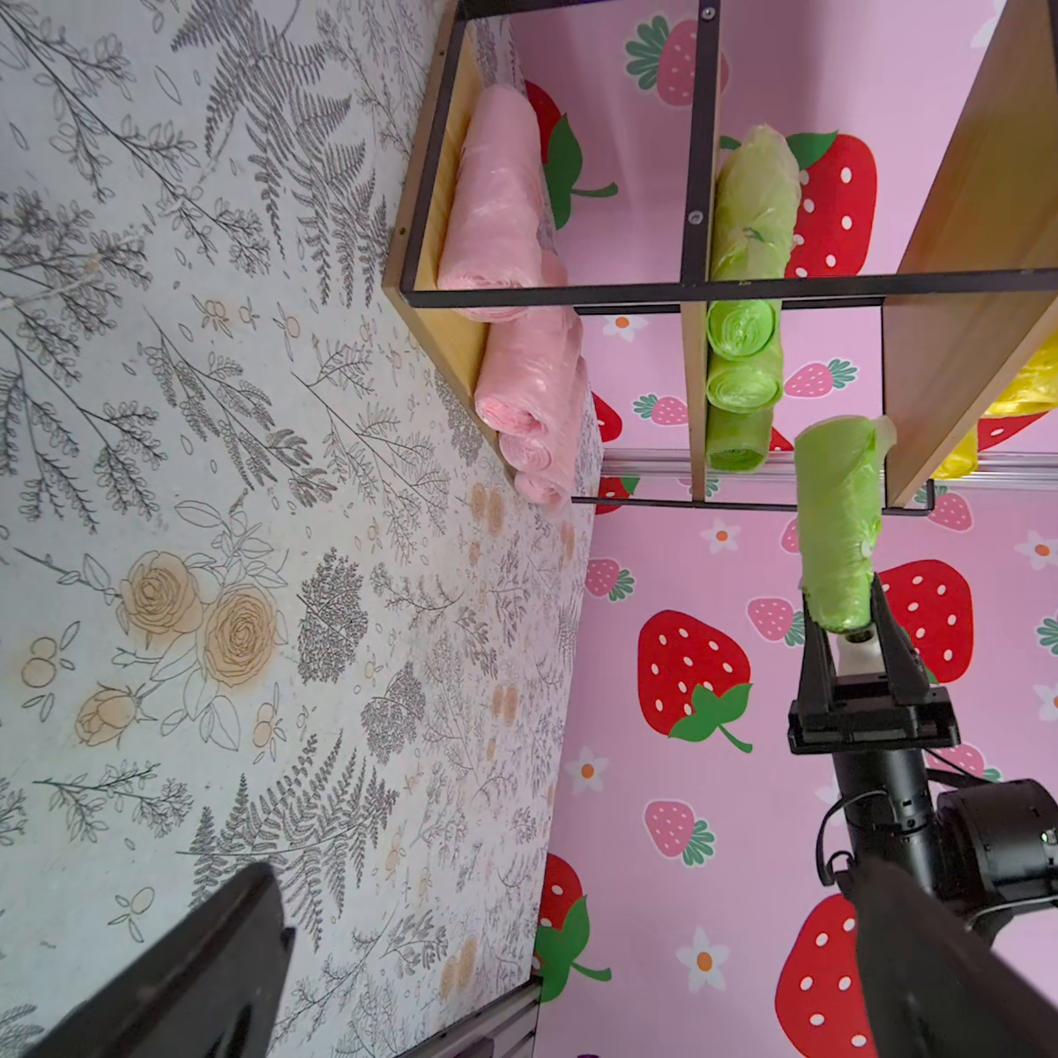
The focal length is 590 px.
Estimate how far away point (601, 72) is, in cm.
53.4
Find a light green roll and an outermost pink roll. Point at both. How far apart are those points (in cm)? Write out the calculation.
Light green roll: pixel (839, 487), depth: about 34.5 cm
Outermost pink roll: pixel (492, 255), depth: about 34.8 cm
Difference across the image: about 24.0 cm
Depth difference = 34.8 - 34.5 = 0.3 cm
Straight-line distance = sqrt(difference across the image^2 + depth difference^2) = sqrt(24.0^2 + 0.3^2) = 24.0 cm
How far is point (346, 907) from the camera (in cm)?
31.7
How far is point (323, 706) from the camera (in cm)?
28.9
